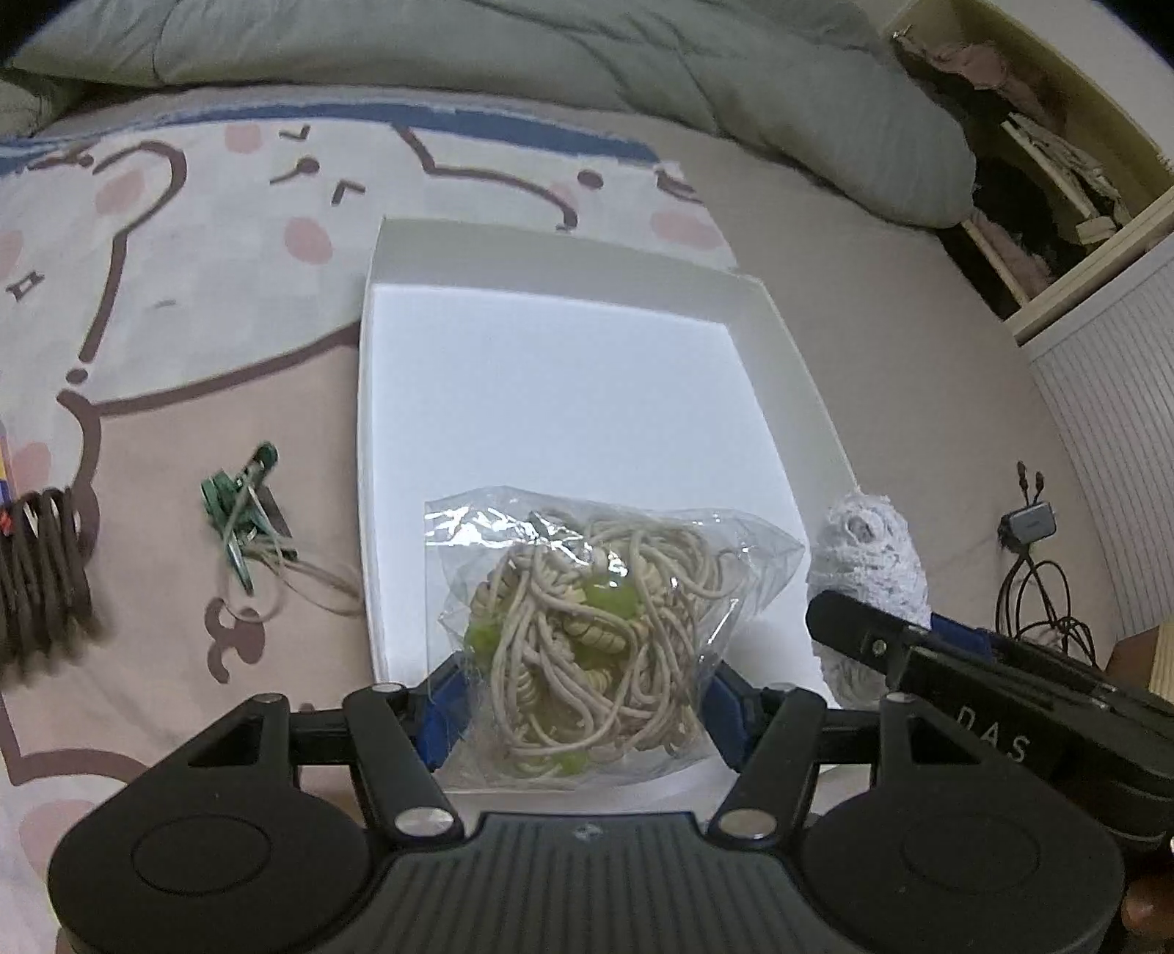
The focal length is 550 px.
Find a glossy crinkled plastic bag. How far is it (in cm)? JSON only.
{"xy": [588, 621], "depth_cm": 13.0}
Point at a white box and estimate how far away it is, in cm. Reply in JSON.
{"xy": [569, 365], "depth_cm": 32.0}
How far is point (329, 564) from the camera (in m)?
0.224
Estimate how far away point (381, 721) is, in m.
0.089
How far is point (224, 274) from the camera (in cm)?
25.0
